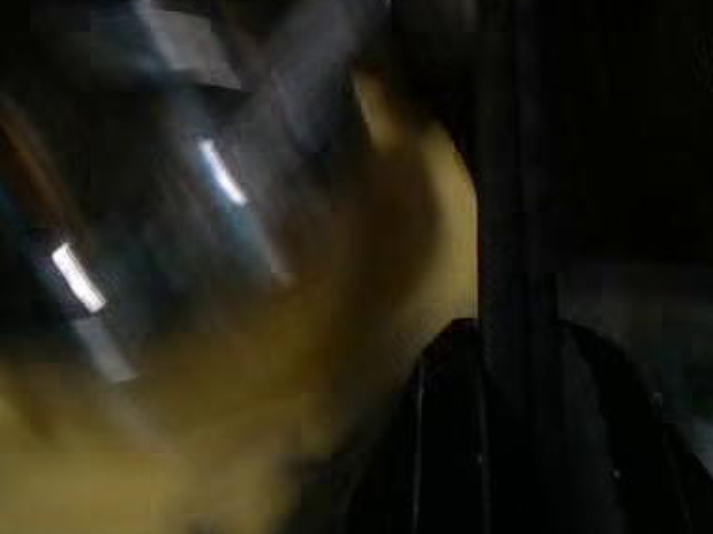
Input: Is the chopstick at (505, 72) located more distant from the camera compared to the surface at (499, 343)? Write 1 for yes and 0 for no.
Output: 1
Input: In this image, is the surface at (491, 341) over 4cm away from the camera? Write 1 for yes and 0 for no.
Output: 1
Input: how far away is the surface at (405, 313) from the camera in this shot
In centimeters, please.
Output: 22.1cm.
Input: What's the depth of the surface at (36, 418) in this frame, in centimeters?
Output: 22.5cm.
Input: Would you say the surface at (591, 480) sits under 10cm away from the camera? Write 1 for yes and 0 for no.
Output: 1
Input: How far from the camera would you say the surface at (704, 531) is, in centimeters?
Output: 6.7cm.
